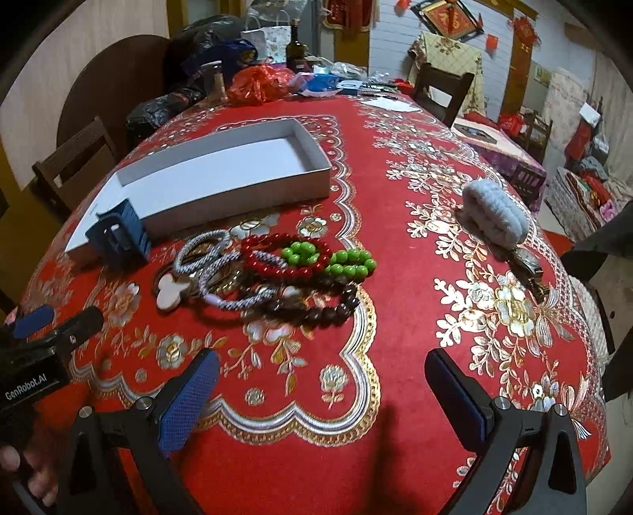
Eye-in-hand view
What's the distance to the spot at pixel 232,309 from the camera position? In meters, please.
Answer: Around 0.151 meters.
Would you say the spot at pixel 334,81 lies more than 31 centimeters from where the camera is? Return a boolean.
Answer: True
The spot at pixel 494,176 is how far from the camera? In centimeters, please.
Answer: The depth is 30.4 centimeters.
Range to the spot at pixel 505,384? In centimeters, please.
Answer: 12.4 centimeters or so.
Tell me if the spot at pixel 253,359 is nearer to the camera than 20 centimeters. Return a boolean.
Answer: True
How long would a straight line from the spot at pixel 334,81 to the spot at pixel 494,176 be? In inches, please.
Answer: About 22.4 inches.
